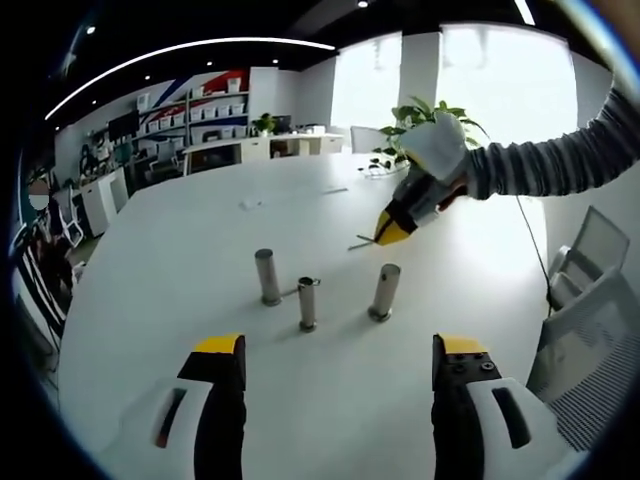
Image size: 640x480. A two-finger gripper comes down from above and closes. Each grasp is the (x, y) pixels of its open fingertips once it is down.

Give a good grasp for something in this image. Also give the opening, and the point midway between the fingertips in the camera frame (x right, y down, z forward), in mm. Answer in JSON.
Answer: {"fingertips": [[246, 290], [286, 263]], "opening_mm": 61, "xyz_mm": [-73, 35, 224]}

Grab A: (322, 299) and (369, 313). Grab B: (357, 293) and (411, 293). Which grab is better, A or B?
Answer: B

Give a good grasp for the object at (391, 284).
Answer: [[373, 285], [397, 299]]

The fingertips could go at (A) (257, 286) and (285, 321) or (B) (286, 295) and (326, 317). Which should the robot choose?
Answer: B

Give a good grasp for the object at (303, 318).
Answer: [[288, 305], [325, 304]]

